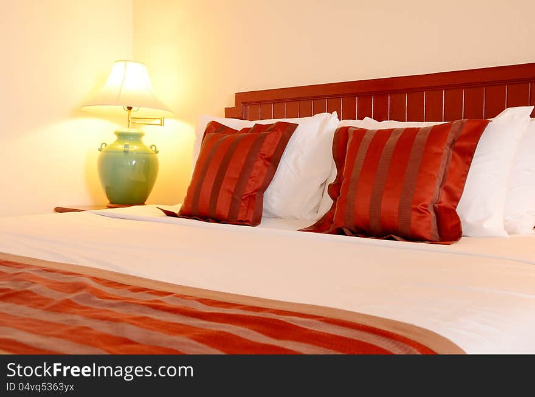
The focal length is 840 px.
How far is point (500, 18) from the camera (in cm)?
296.6
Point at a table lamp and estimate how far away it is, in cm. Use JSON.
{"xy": [129, 145], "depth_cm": 357.0}
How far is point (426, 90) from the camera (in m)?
3.060
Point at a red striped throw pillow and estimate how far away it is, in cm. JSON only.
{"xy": [400, 182], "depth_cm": 250.9}
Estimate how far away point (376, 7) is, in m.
3.202
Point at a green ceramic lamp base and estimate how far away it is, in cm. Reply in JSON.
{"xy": [127, 168], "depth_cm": 354.9}
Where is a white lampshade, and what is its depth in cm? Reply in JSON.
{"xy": [128, 91], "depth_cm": 357.3}
